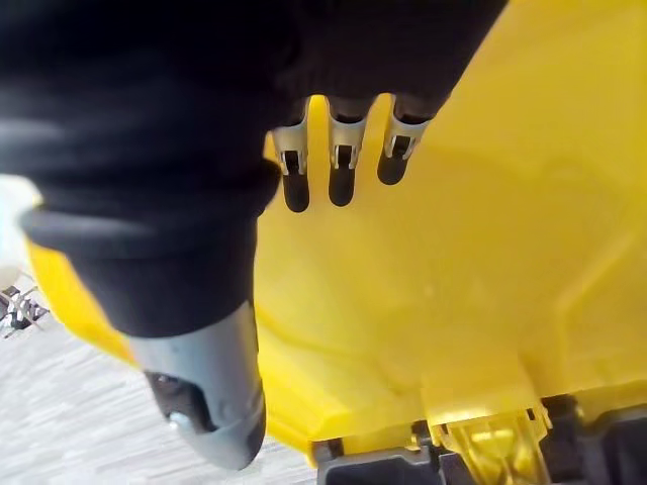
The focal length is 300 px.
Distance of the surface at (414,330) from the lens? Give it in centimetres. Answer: About 25.6 cm.
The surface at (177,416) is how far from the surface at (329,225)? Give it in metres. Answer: About 0.138 m.
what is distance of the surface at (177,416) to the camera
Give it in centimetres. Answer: About 6.9 cm.
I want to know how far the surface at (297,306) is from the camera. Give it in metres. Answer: About 0.238 m.
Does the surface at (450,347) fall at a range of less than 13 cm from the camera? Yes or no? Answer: No.
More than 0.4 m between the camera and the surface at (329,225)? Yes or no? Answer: No.
